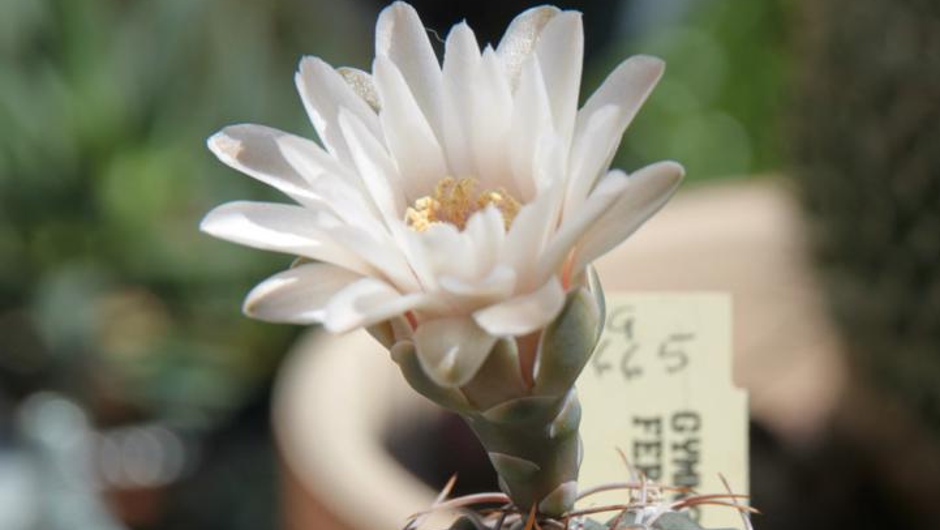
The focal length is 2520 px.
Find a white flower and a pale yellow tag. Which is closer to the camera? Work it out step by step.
White flower: pixel (445, 186), depth ≈ 24.0 cm
Pale yellow tag: pixel (666, 398), depth ≈ 29.5 cm
Depths: 24.0 < 29.5
Closer to the camera: white flower
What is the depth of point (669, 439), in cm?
29.6
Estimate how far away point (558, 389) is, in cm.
23.6
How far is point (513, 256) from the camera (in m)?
0.226
